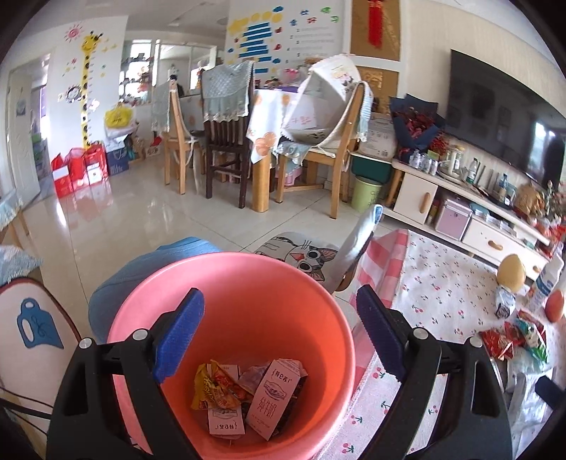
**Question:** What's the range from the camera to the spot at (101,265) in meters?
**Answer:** Roughly 0.90m

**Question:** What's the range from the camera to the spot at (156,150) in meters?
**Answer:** Roughly 2.82m

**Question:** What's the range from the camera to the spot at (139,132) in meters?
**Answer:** Roughly 2.43m

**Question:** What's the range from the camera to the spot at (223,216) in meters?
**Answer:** Roughly 1.36m

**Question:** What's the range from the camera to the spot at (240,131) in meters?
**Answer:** Roughly 1.19m

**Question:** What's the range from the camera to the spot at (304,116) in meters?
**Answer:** Roughly 1.21m

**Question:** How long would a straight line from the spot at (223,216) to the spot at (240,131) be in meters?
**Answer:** Roughly 0.54m

